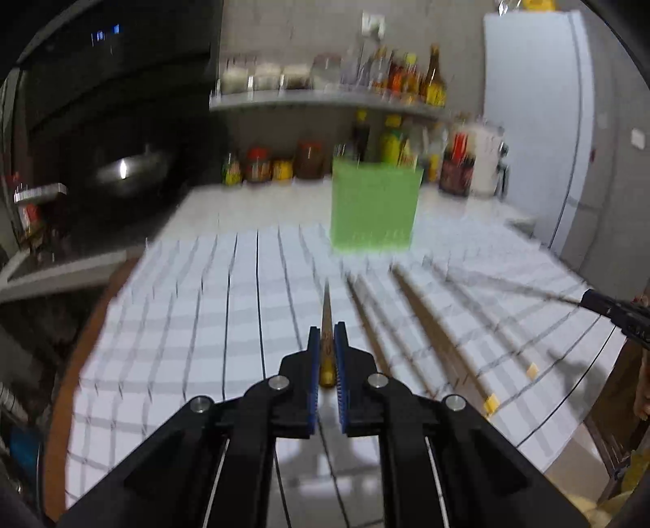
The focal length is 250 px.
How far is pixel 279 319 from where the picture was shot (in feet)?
0.90

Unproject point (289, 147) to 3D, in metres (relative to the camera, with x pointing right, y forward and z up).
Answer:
(-0.117, 0.752, 0.420)

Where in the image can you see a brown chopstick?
(326, 312)

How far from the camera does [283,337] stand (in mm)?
253

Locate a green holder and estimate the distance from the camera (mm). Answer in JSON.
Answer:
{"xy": [374, 207], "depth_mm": 372}

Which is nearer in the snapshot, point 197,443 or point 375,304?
point 197,443

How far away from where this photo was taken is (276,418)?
0.07m

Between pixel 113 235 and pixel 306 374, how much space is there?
25.15 inches

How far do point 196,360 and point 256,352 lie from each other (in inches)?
2.51

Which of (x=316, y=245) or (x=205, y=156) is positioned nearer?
(x=316, y=245)

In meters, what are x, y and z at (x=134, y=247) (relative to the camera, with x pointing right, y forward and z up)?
(-0.395, 0.409, 0.056)

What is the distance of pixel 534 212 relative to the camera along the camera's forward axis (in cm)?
67.8

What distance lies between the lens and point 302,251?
15.70 inches

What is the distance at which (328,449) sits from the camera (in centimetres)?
15.8

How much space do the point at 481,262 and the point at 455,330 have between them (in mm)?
202

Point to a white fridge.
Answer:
(536,121)

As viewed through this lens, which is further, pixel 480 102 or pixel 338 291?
pixel 480 102

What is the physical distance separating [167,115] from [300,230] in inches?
24.35

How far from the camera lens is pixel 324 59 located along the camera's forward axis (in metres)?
0.53

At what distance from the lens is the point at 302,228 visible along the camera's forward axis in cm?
47.2
